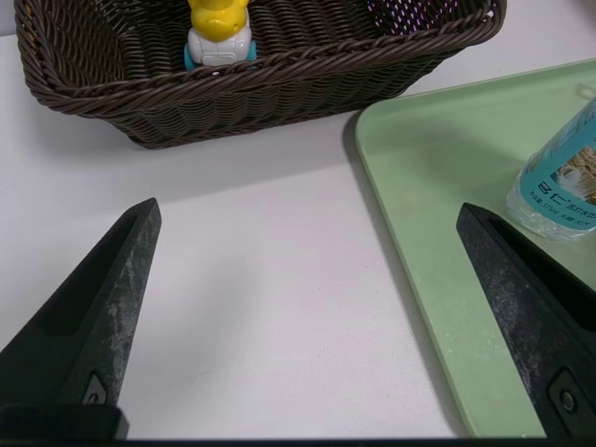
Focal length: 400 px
<question>From where this photo was taken, how far away is the surface at [587, 338]? (Unit: cm) Answer in a sentence.</question>
<answer>The camera is separated from the surface at [587, 338] by 7.5 cm.</answer>
<question>From where this photo was taken, how far away is the surface at [172, 416]? (Unit: cm) Answer in a sentence.</question>
<answer>The camera is separated from the surface at [172, 416] by 23.9 cm.</answer>
<question>From where this photo was taken, how far away is the surface at [277, 122]? (Unit: cm) Answer in a sentence.</question>
<answer>The camera is separated from the surface at [277, 122] by 32.4 cm.</answer>
<question>From where this photo was taken, how far away is the surface at [96, 233]? (Unit: cm) Answer in a sentence.</question>
<answer>The camera is separated from the surface at [96, 233] by 28.6 cm.</answer>
<question>From where this photo was taken, how far away is the surface at [253, 111]? (Unit: cm) Answer in a sentence.</question>
<answer>The camera is separated from the surface at [253, 111] by 29.4 cm.</answer>
<question>From where this photo was taken, how far away is the surface at [388, 213]? (Unit: cm) Answer in a sentence.</question>
<answer>The camera is separated from the surface at [388, 213] by 29.1 cm.</answer>
<question>Q: distance between the surface at [587, 338] and the surface at [388, 213]? (Unit: cm) Answer in a sentence.</question>
<answer>Taking depth into account, the surface at [587, 338] and the surface at [388, 213] are 21.8 cm apart.</answer>
